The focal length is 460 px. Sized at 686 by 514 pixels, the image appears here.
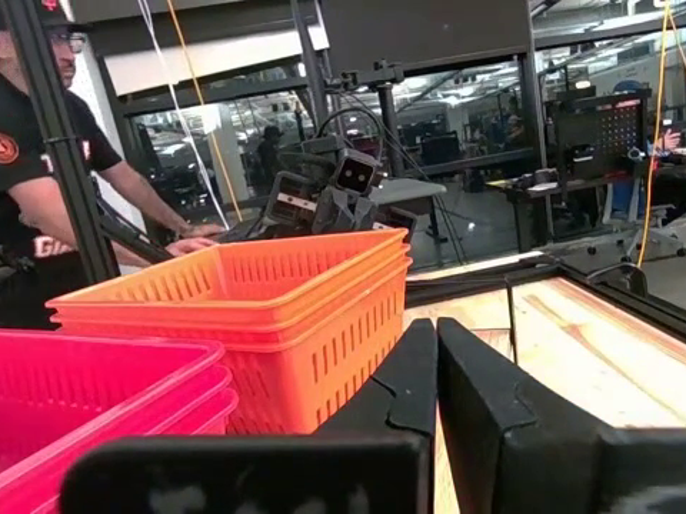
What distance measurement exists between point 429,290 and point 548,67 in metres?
3.921

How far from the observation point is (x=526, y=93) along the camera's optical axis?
13.004 feet

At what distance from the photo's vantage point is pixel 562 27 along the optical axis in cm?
391.0

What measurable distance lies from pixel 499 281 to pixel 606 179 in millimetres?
2060

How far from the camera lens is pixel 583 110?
2.288m

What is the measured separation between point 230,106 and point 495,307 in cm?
427.7

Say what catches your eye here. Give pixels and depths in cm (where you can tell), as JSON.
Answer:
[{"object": "orange baskets", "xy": [256, 321], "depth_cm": 18.6}, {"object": "red baskets", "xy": [56, 407]}, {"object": "person", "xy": [13, 186]}]

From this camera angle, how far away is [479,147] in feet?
14.001

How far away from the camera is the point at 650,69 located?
3868 mm

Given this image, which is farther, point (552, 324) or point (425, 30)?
point (425, 30)

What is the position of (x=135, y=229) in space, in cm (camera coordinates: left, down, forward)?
(33.0, -4.5, 78.3)

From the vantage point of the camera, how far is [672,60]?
12.554 ft

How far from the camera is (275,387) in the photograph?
7.61 inches

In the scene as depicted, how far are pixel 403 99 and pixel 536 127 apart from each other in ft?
4.042

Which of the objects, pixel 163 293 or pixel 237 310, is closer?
pixel 237 310

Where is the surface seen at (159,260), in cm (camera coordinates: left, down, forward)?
(28.7, 0.6, 76.7)

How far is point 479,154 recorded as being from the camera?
14.032 ft
